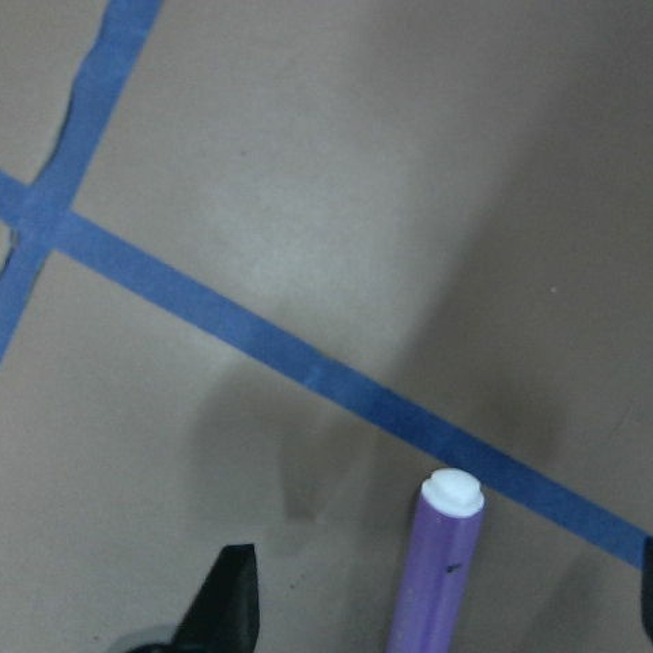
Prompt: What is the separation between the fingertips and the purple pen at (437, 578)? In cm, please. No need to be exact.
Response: 1

